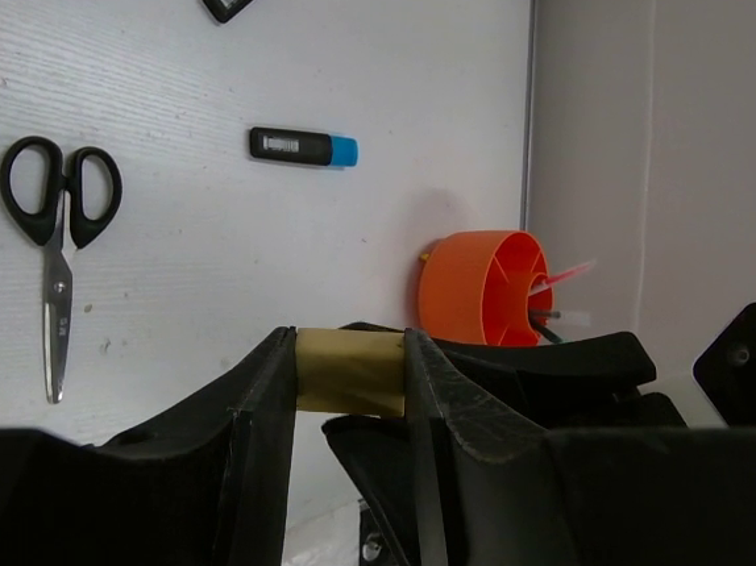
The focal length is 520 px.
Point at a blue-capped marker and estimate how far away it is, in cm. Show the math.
Position in the image: (274, 144)
Edge pixels: (301, 163), (305, 132)
Size in pixels = sqrt((305 - 301)^2 + (163 - 132)^2) = 31 px
True size ≈ 2.5 cm
Distance = focal length * true size / size in pixels = 520 * 2.5 / 31 = 41.9 cm
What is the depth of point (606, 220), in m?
0.725
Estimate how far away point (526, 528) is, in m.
0.047
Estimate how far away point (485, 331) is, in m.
0.539
